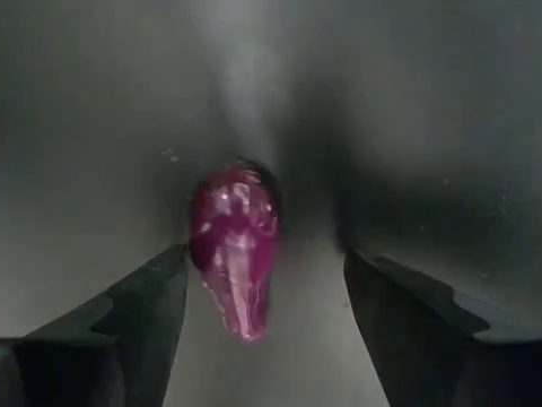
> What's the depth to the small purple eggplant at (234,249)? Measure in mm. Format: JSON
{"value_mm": 101}
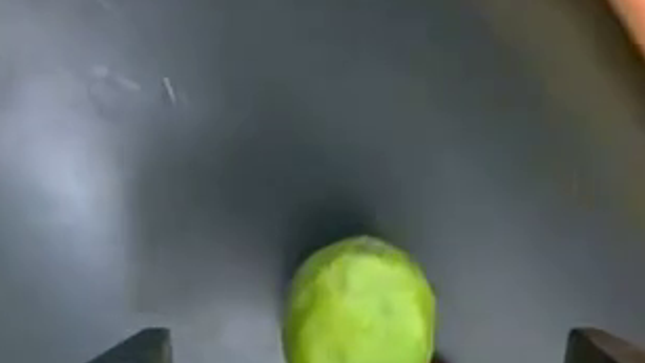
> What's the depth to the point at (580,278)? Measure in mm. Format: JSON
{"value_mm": 227}
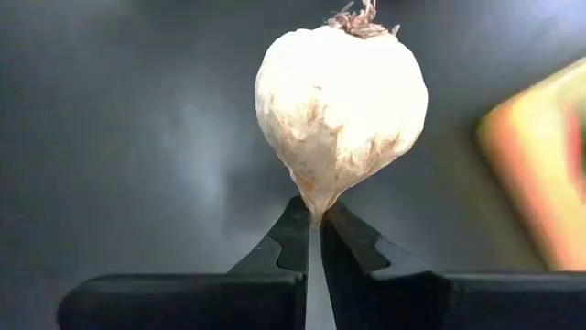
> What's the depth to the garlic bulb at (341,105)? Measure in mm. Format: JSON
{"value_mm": 84}
